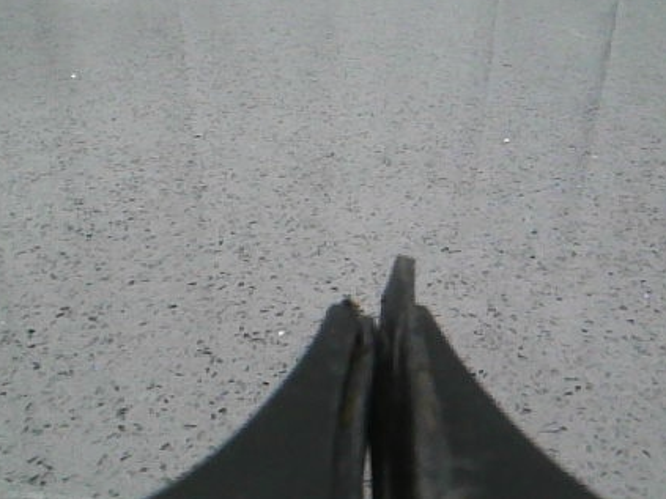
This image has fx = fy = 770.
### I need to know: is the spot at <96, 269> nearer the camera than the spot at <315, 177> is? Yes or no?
yes

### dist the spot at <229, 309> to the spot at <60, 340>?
About 2.0 inches.

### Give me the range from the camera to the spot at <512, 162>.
Depth: 14.3 inches.

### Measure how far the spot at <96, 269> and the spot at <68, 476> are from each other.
The distance is about 3.8 inches.

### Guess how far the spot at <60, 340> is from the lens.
Maybe 9.6 inches.

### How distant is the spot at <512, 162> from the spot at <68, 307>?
Somewhere around 8.2 inches.

